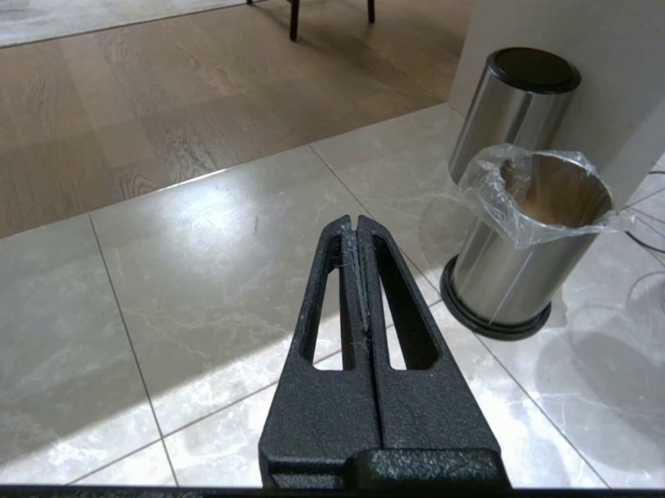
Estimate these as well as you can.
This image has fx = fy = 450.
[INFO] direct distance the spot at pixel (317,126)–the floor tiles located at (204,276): 616 mm
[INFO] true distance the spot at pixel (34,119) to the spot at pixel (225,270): 855 mm
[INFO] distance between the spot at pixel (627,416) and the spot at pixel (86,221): 1154 mm
